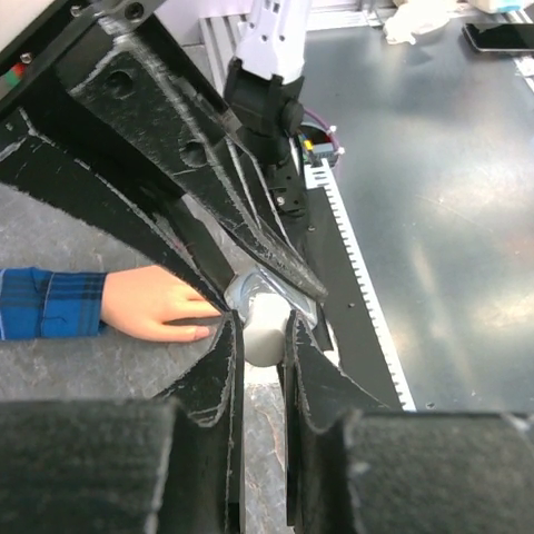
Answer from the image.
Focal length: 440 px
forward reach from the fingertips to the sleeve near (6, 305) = 168 mm
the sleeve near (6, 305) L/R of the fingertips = left
